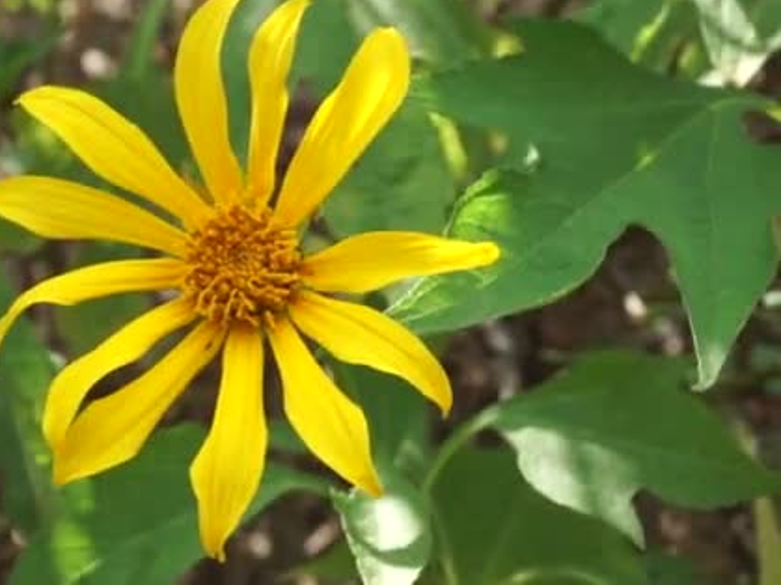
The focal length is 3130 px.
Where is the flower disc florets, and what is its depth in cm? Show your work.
Location: (241, 267)
Endpoints: (209, 319), (271, 217)
Apparent size = √((271 - 209)² + (319 - 217)²) = 119 px
Physical size ≈ 2.2 cm
Distance from the camera = focal length × physical size / apparent size = 3130 × 2.2 / 119 = 57.9 cm
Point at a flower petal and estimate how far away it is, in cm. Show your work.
Location: (232, 442)
Endpoints: (213, 557), (250, 326)
Apparent size = √((250 - 213)² + (557 - 326)²) = 234 px
Physical size ≈ 4.1 cm
Distance from the camera = focal length × physical size / apparent size = 3130 × 4.1 / 234 = 54.8 cm
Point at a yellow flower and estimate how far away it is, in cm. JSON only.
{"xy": [226, 269], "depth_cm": 58.1}
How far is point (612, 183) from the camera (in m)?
0.579
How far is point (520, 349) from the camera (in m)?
0.823
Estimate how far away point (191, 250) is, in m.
0.593
